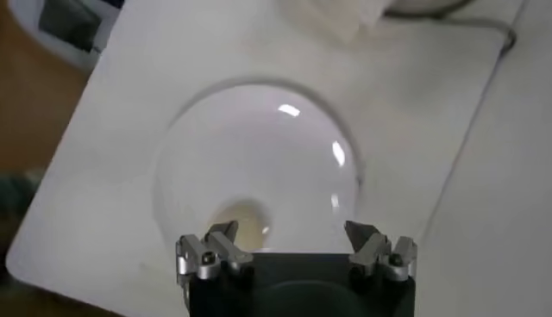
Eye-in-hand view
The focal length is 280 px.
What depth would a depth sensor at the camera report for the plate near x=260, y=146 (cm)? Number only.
44.5

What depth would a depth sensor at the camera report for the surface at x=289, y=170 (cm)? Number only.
45.3

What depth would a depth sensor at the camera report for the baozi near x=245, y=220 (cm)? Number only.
44.9

